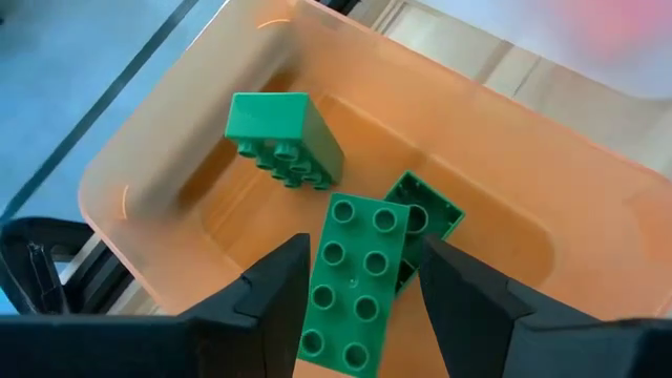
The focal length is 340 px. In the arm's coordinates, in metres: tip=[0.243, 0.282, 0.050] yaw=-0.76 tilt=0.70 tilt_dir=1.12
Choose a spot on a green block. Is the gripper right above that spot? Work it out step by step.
Green block: pixel (352, 284)
Where the gripper would land: (376, 257)
Offset right in the picture ≈ -0.009 m
Offset up in the picture ≈ -0.010 m
Picture right, in the arm's axes = (cos(yaw), sin(yaw)) = (cos(-0.76), sin(-0.76)) = (0.725, -0.689)
Picture up, in the arm's axes = (-sin(yaw), cos(yaw)) = (0.689, 0.725)
Move = offset right × picture right + offset up × picture up = -0.009 × (0.725, -0.689) + (-0.010) × (0.689, 0.725) = (-0.013, -0.001) m
Target = tip + move = (0.243, 0.282) + (-0.013, -0.001) = (0.230, 0.281) m
Length of the move = √((-0.013)² + (-0.001)²) = 0.013 m
Lined up (within 0.02 m)? 0.013 < 0.02, so yes
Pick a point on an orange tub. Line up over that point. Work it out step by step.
Orange tub: pixel (189, 158)
Where the gripper would land: (376, 257)
Offset right in the picture ≈ -0.100 m
Offset up in the picture ≈ 0.058 m
Picture right, in the arm's axes = (cos(yaw), sin(yaw)) = (cos(-0.76), sin(-0.76)) = (0.725, -0.689)
Picture up, in the arm's axes = (-sin(yaw), cos(yaw)) = (0.689, 0.725)
Move = offset right × picture right + offset up × picture up = -0.100 × (0.725, -0.689) + 0.058 × (0.689, 0.725) = (-0.033, 0.111) m
Target = tip + move = (0.243, 0.282) + (-0.033, 0.111) = (0.210, 0.393) m
Length of the move = √((-0.033)² + 0.111²) = 0.116 m
Lined up before moving (within 0.02 m)? 0.116 ≥ 0.02, so no
